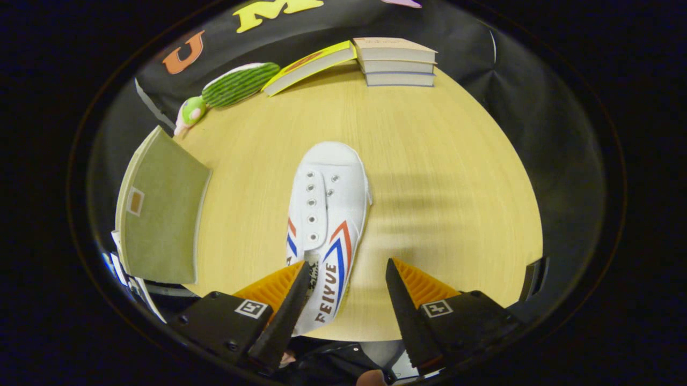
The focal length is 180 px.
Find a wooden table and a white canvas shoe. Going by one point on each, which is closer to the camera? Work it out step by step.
Wooden table: at (440, 177), depth ≈ 21.1 cm
White canvas shoe: at (328, 214), depth ≈ 16.6 cm
Compare the depths: 16.6 < 21.1
Closer: white canvas shoe
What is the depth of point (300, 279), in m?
0.12
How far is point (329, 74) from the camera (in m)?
0.37
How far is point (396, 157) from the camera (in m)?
0.23
